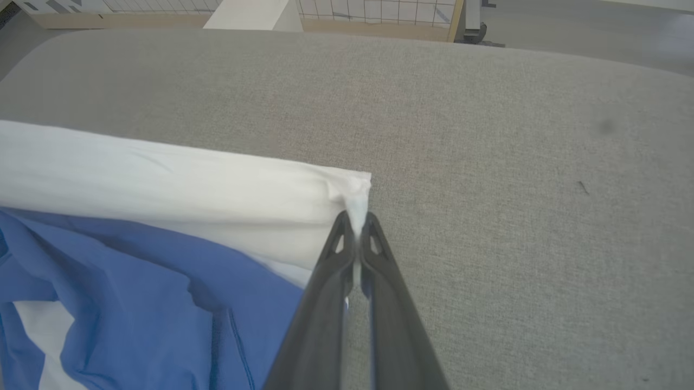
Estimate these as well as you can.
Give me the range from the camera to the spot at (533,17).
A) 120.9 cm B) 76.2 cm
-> B) 76.2 cm
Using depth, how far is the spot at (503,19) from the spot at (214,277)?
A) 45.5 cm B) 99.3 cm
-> B) 99.3 cm
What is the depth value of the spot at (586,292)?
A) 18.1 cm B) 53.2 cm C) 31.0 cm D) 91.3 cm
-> A) 18.1 cm
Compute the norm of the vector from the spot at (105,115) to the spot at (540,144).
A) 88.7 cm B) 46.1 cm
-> B) 46.1 cm
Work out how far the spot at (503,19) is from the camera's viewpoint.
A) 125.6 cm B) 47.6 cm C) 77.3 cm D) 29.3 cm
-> C) 77.3 cm
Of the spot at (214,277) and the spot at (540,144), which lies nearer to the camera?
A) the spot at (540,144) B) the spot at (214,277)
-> B) the spot at (214,277)
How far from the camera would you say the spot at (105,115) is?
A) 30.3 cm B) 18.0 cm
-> A) 30.3 cm
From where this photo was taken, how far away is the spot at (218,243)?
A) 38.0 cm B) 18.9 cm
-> B) 18.9 cm
